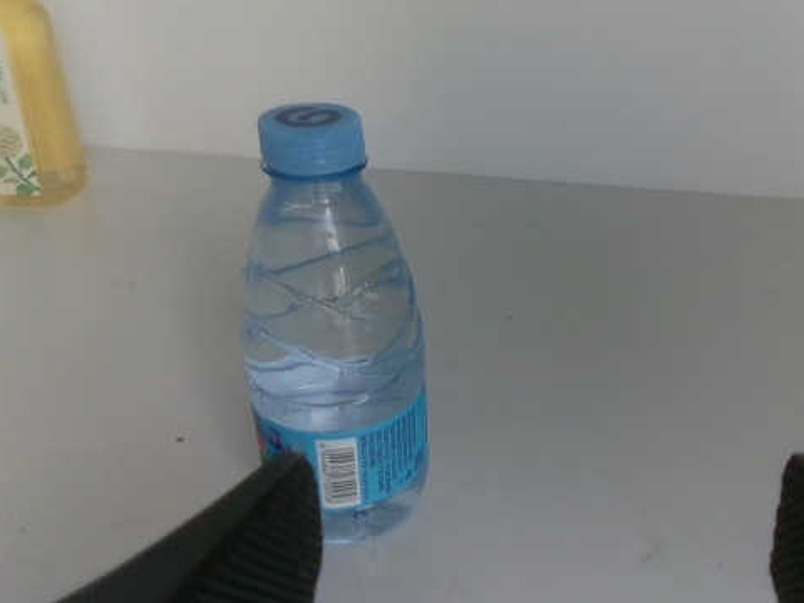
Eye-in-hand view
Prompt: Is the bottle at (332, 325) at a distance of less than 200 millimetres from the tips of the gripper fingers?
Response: yes

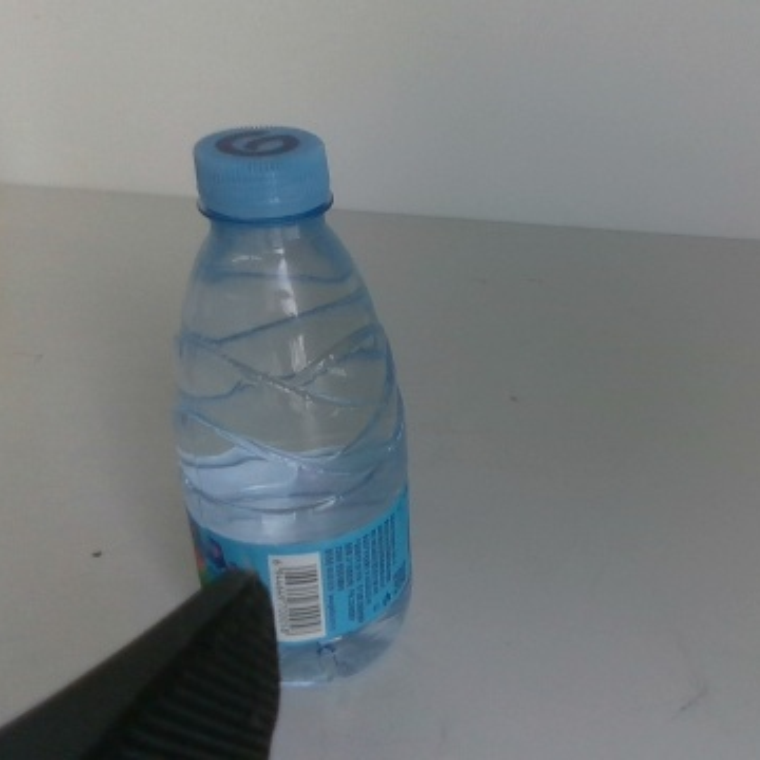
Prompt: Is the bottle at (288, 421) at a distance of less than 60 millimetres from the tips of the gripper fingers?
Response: no

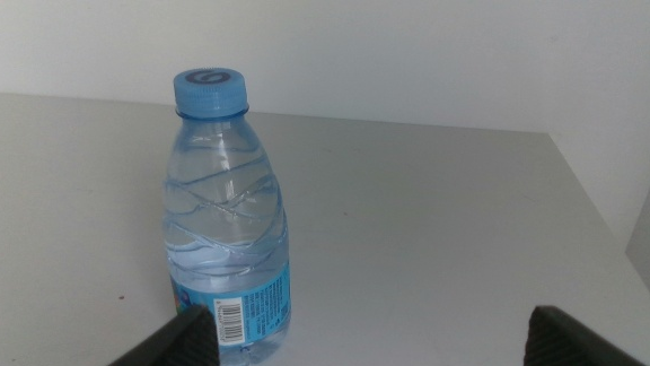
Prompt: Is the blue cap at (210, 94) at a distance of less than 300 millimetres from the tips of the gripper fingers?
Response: yes

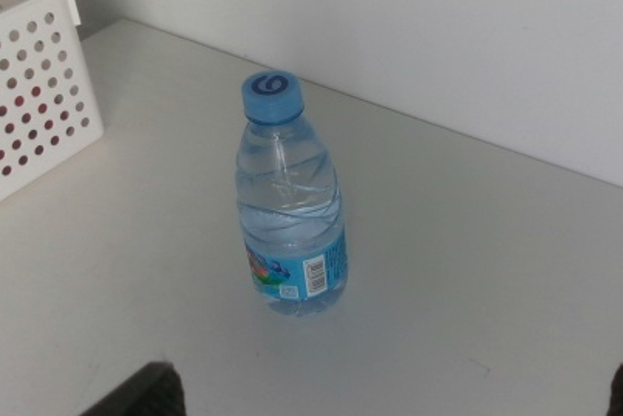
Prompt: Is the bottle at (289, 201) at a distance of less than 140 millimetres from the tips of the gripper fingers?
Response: no

